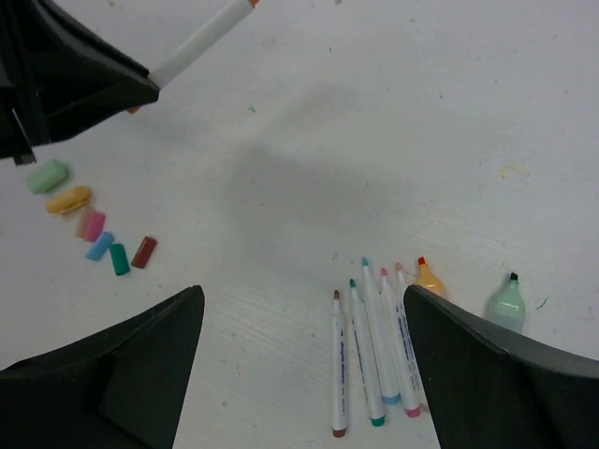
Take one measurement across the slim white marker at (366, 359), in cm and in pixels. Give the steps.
Real size: about 11.2 cm
Edges: (351, 280), (379, 426)
Size in the image = sqrt((379 - 351)^2 + (426 - 280)^2) = 149 px
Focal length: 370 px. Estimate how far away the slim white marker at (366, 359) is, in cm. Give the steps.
Depth = focal length * real size / size in the image = 370 * 11.2 / 149 = 27.8 cm
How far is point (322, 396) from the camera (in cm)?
29.7
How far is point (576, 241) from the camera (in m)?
0.262
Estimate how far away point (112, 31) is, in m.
0.401
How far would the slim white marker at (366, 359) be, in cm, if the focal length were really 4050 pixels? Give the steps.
Depth = focal length * real size / size in the image = 4050 * 11.2 / 149 = 304.4 cm
